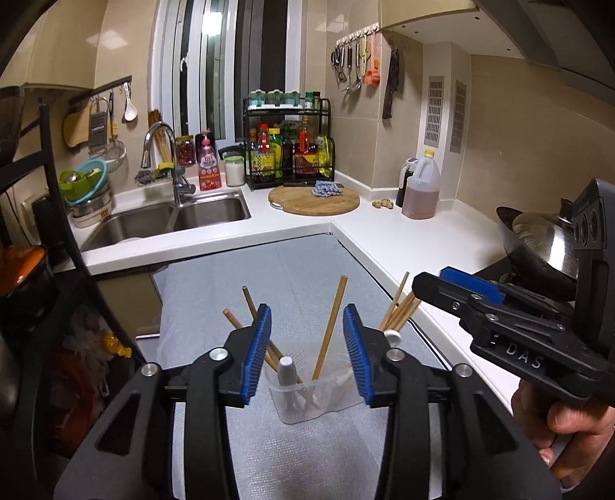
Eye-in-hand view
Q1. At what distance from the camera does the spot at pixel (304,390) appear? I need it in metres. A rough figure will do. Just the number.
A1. 0.20

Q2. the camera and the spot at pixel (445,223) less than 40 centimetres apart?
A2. No.

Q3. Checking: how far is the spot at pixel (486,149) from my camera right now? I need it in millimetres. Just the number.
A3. 645

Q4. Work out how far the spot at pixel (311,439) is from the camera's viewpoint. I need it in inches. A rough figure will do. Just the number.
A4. 10

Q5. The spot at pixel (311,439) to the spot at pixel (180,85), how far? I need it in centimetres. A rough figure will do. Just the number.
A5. 141

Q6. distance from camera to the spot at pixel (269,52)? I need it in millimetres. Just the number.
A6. 887

